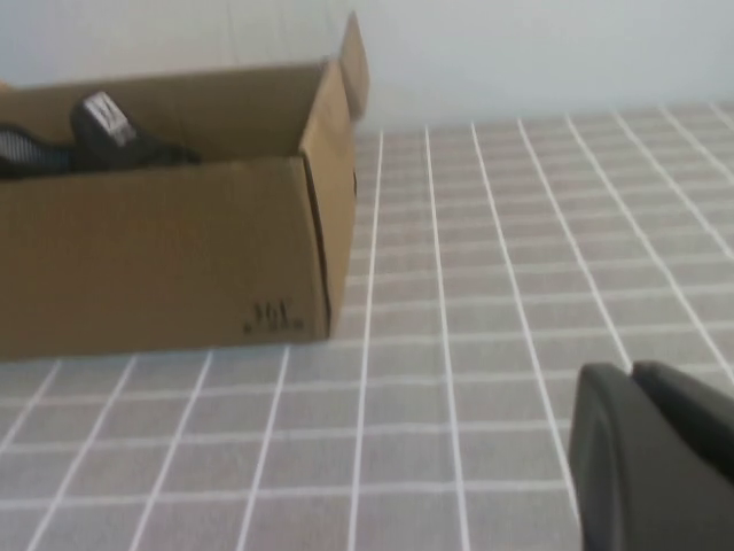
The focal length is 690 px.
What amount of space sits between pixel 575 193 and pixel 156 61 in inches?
18.03

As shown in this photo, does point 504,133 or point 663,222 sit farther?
point 504,133

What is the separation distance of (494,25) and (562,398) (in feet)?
1.52

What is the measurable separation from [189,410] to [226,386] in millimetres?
26

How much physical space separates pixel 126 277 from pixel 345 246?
0.16 metres

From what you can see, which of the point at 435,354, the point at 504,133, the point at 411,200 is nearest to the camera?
the point at 435,354

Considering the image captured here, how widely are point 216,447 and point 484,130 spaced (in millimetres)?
500

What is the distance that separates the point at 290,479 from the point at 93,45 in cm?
58.9

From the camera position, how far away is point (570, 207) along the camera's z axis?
56.0cm

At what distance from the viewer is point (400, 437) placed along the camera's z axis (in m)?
0.35

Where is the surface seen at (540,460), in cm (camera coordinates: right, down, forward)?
(8.7, 8.4, 32.9)

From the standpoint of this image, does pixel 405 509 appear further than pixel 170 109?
No

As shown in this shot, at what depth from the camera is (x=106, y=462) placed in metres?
0.36

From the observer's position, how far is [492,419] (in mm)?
356

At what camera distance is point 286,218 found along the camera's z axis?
38.0 centimetres

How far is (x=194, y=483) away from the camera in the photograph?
1.111ft

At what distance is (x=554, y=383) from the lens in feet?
1.23

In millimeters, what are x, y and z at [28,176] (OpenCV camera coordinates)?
(-250, -81, 528)

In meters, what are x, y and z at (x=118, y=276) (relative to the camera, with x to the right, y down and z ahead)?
(-0.139, -0.004, 0.405)

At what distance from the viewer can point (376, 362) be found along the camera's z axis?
16.06 inches

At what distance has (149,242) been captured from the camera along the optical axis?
39.1 cm

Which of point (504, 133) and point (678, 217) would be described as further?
point (504, 133)

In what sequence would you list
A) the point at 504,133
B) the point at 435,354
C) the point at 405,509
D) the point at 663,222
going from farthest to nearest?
the point at 504,133
the point at 663,222
the point at 435,354
the point at 405,509
